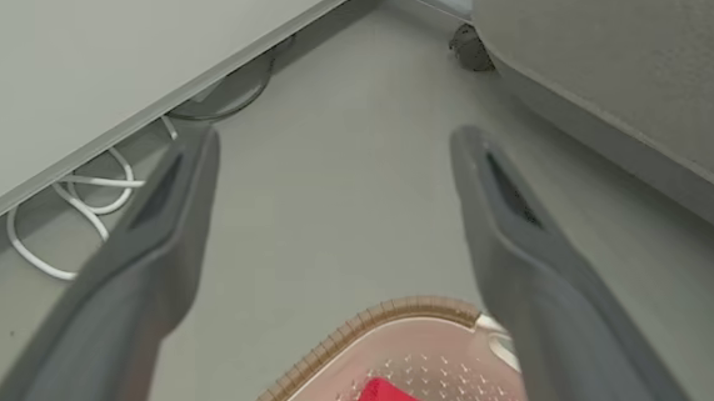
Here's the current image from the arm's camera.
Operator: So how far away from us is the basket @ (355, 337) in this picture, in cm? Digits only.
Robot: 38.5
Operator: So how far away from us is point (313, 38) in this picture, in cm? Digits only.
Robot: 80.3
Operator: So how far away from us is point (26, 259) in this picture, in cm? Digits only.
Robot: 62.6
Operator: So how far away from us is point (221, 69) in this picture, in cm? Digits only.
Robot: 66.8
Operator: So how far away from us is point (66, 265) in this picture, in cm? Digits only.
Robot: 61.8
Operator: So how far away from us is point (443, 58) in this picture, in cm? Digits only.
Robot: 75.3
